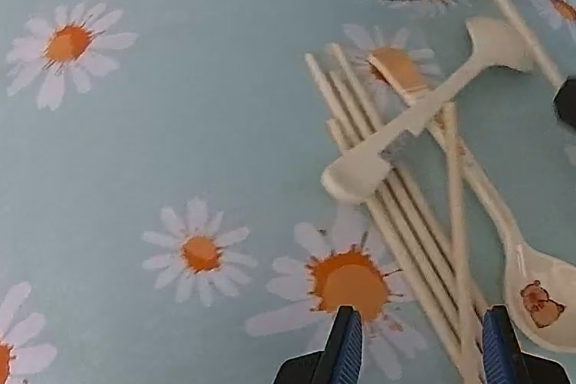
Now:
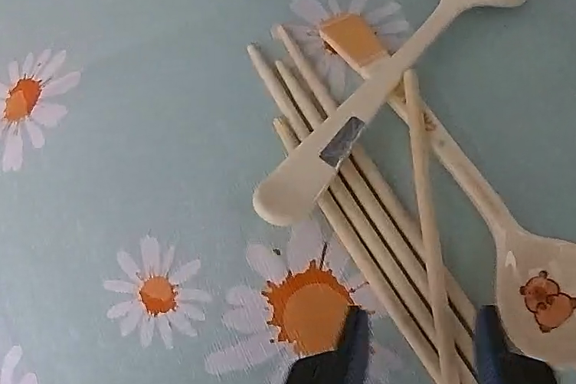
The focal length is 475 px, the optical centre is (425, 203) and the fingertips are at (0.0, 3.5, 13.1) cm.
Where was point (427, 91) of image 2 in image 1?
[459, 123]
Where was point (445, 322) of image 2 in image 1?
[468, 313]
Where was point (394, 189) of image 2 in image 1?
[426, 197]
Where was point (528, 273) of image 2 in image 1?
[527, 280]
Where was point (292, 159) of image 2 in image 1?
[354, 152]
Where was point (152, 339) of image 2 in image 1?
[189, 295]
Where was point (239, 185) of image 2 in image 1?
[291, 170]
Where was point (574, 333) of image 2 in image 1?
[558, 333]
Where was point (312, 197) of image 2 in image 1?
[372, 186]
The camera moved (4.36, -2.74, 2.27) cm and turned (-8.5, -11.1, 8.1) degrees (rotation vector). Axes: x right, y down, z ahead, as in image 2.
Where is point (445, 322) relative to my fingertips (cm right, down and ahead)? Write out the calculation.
Match in image 1: (468, 313)
Lens distortion: small
Corrected for the turn = (468, 313) rotated by (8.5, 11.1, -8.1) degrees = (572, 230)
Disparity in x = 572 - 445 = 127 px
Pixels from centre = 572 - 425 = 147 px
Depth = (focal length * move right - pixels from centre * move ahead) / disparity = (475 * 4.36 - 147 * 2.27) / 127 = (2071 - 333.69) / 127 = 1737.31 / 127 = 13.7 cm
Right of the camera = (x - centre x) * depth / focal length = (445 - 425) * 13.7 / 475 = 0.6 cm
Down from the camera = (y - centre y) * depth / focal length = (322 - 203) * 13.7 / 475 = 3.4 cm
From the fingertips = (right, down, depth) - fingertips = (0.6, 3.4, 13.7) - (0.0, 3.5, 13.1) = (0.6, -0.1, 0.6) cm
Between the fingers? maybe
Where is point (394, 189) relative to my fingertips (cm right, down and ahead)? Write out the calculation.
Match in image 1: (426, 197)
Lens distortion: small
Corrected for the turn = (426, 197) rotated by (8.5, 11.1, -8.1) degrees = (514, 118)
Disparity in x = 514 - 394 = 120 px
Pixels from centre = 514 - 425 = 89 px
Depth = (focal length * move right - pixels from centre * move ahead) / disparity = (475 * 4.36 - 89 * 2.27) / 120 = (2071 - 202.03) / 120 = 1868.97 / 120 = 15.6 cm
Right of the camera = (x - centre x) * depth / focal length = (394 - 425) * 15.6 / 475 = -1.0 cm
Down from the camera = (y - centre y) * depth / focal length = (189 - 203) * 15.6 / 475 = -0.5 cm
From the fingertips = (right, down, depth) - fingertips = (-1.0, -0.5, 15.6) - (0.0, 3.5, 13.1) = (-1.0, -4.0, 2.5) cm
Between the fingers? no
